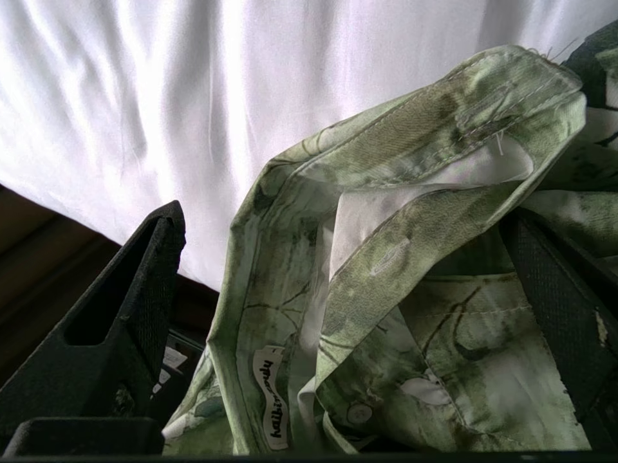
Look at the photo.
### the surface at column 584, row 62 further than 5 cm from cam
Yes

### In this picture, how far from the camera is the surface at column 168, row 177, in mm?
284 mm

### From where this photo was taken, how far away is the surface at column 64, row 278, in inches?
50.0 in

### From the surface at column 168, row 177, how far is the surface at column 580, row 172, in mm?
240 mm

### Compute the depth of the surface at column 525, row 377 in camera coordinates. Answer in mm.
169 mm

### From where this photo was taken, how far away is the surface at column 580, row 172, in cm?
13.0 cm

